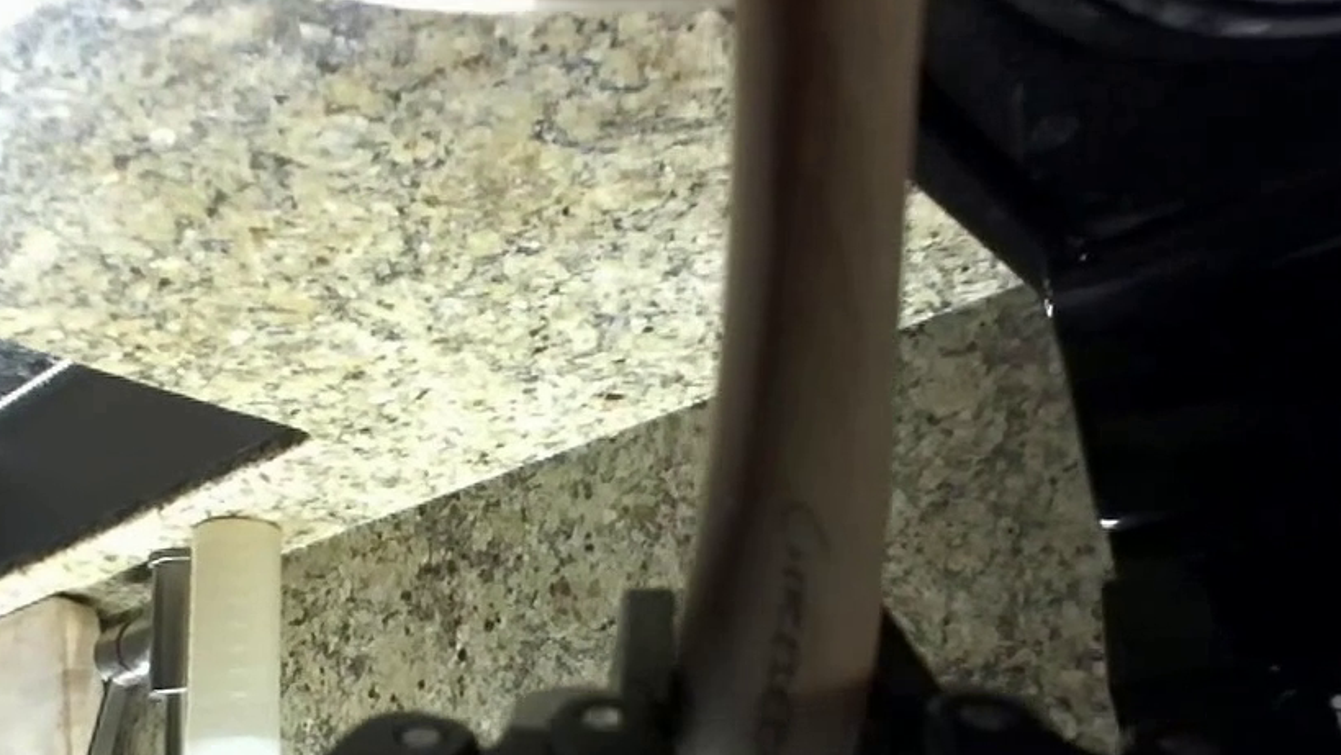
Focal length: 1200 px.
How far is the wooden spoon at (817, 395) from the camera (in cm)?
13.9
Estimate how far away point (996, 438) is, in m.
0.559
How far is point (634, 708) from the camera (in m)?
0.133
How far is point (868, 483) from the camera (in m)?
0.138
